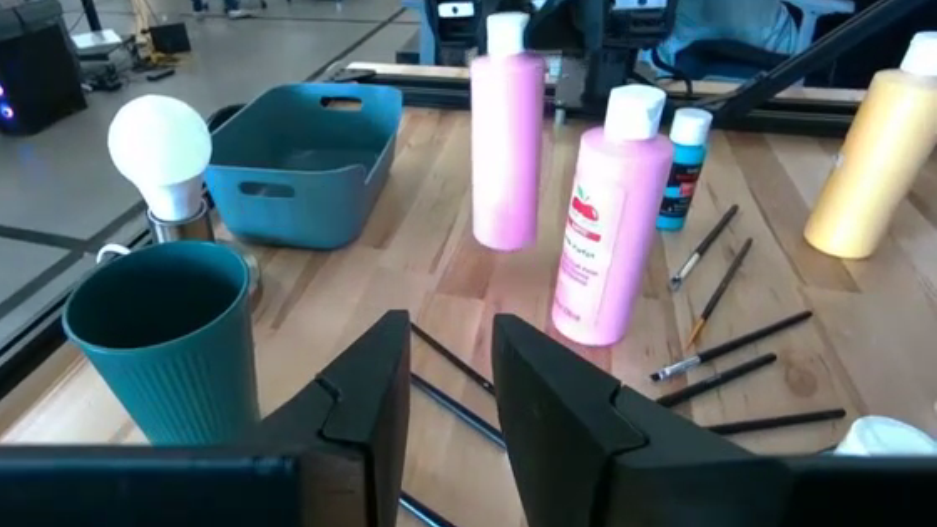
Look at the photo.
The fingertips will meet the pink paint bottle at column 506, row 133 after a gripper-frame move of 2.2 in right, 0.3 in up and 10.6 in forward.
